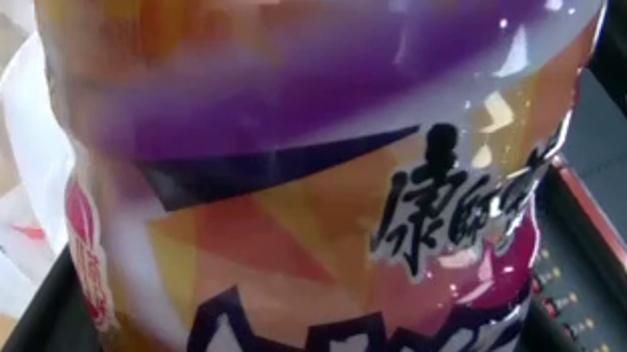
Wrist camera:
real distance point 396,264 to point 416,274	0.003 meters
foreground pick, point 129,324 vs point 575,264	point 129,324
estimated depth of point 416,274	0.069 meters
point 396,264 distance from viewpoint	0.068 meters
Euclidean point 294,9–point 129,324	0.039 meters
